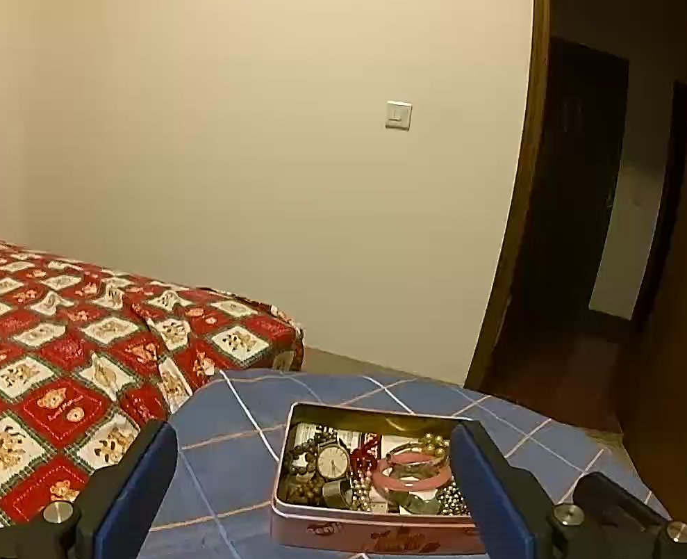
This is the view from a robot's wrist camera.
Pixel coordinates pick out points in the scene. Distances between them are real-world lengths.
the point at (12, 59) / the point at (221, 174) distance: 1.46 metres
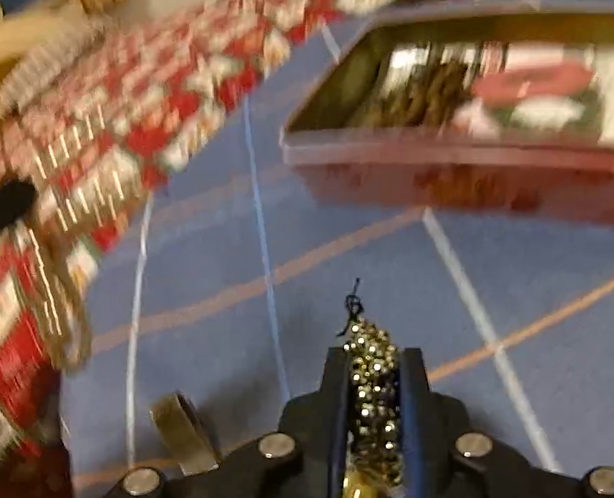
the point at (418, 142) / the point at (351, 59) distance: 0.13 metres
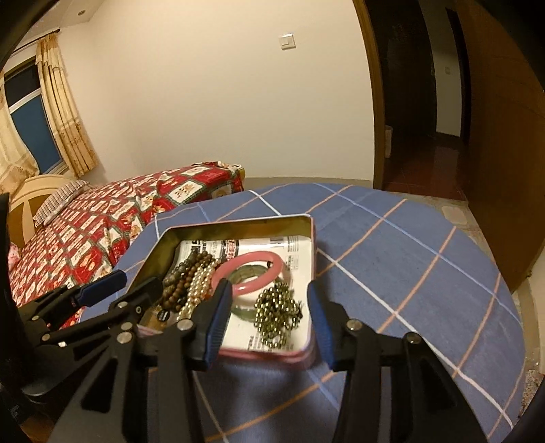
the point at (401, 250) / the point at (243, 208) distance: 0.24 metres
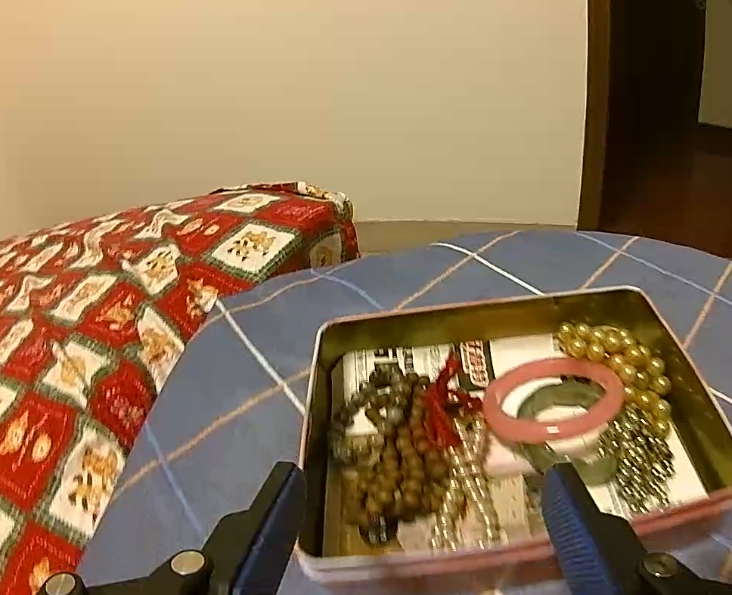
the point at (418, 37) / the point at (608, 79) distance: 0.55 metres
